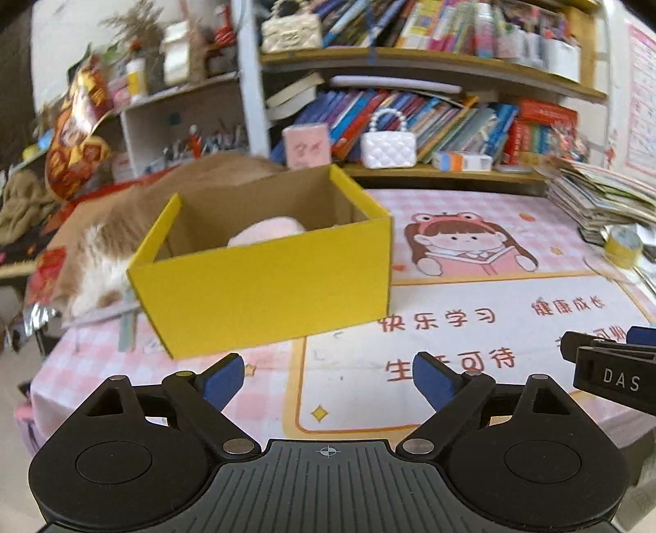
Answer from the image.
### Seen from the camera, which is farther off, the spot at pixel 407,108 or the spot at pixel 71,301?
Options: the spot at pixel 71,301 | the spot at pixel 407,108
the spot at pixel 407,108

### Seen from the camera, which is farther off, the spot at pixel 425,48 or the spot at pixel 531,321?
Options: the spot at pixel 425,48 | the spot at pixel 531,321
the spot at pixel 425,48

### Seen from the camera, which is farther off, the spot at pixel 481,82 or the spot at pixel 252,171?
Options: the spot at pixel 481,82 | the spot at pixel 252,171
the spot at pixel 481,82

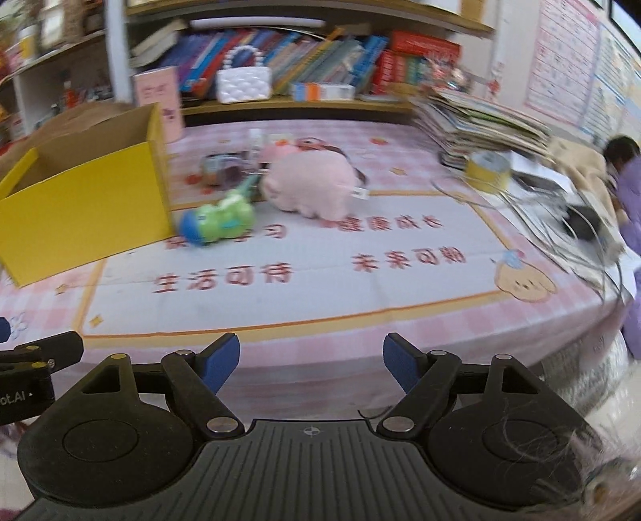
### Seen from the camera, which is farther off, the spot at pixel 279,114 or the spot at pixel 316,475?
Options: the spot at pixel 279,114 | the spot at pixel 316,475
the spot at pixel 279,114

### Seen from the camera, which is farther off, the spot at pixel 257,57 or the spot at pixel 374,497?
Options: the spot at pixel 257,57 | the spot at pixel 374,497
the spot at pixel 257,57

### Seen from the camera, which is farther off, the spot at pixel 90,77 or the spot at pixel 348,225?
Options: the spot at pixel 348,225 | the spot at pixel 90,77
the spot at pixel 90,77

